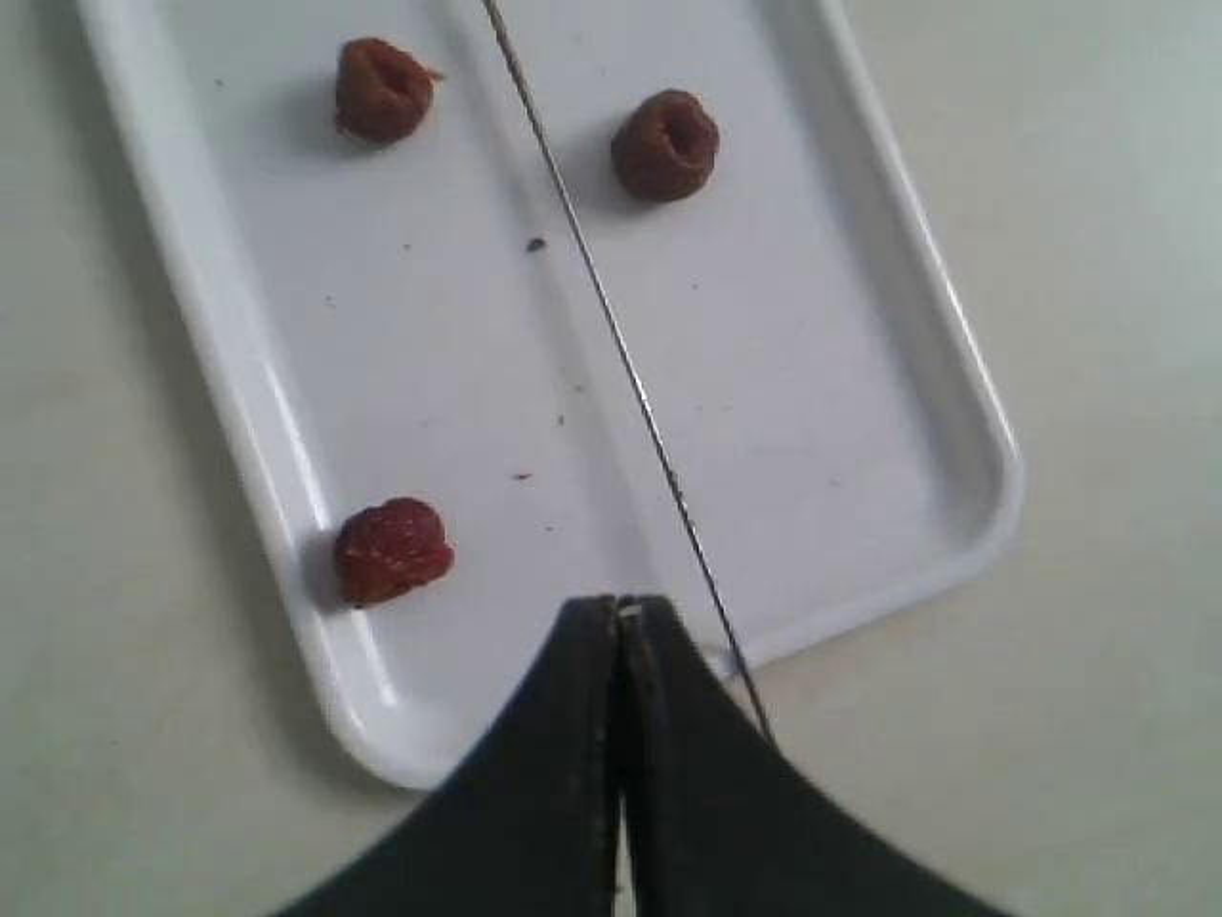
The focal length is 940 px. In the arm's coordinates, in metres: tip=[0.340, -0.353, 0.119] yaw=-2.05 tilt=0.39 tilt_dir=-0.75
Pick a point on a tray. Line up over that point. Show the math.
Tray: pixel (392, 352)
Spot straight below the gripper: (559, 540)
Error right in the image: about -0.045 m
Error up in the image: about 0.050 m
Image right, in the arm's axes = (cos(yaw), sin(yaw)) = (cos(-2.05), sin(-2.05)) = (-0.461, -0.887)
Image up, in the arm's axes = (-sin(yaw), cos(yaw)) = (0.887, -0.461)
Move = error right * image right + error up * image up = -0.045 * (-0.461, -0.887) + 0.050 * (0.887, -0.461) = (0.065, 0.017) m
New position = tip + move = (0.340, -0.353) + (0.065, 0.017) = (0.405, -0.336) m
Length of the move = sqrt(0.065^2 + 0.017^2) = 0.067 m
Lined up before moving (within 0.02 m)? 0.067 >= 0.02, so no
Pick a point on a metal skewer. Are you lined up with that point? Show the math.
Metal skewer: pixel (510, 52)
Spot straight below the gripper: (559, 540)
Error right in the image: about -0.013 m
Error up in the image: about 0.134 m
Image right, in the arm's axes = (cos(yaw), sin(yaw)) = (cos(-2.05), sin(-2.05)) = (-0.461, -0.887)
Image up, in the arm's axes = (-sin(yaw), cos(yaw)) = (0.887, -0.461)
Move = error right * image right + error up * image up = -0.013 * (-0.461, -0.887) + 0.134 * (0.887, -0.461) = (0.125, -0.050) m
New position = tip + move = (0.340, -0.353) + (0.125, -0.050) = (0.465, -0.403) m
Length of the move = sqrt(0.125^2 + (-0.050)^2) = 0.135 m
Lined up (within 0.02 m)? 0.135 >= 0.02, so no
